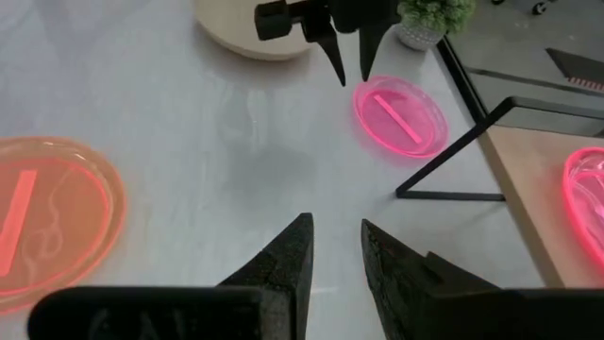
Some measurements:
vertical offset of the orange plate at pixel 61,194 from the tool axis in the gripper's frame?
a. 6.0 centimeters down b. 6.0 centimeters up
a. 6.0 centimeters down
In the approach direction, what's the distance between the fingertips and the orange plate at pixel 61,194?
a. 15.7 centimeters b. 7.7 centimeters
a. 15.7 centimeters
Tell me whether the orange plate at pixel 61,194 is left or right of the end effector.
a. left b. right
a. left
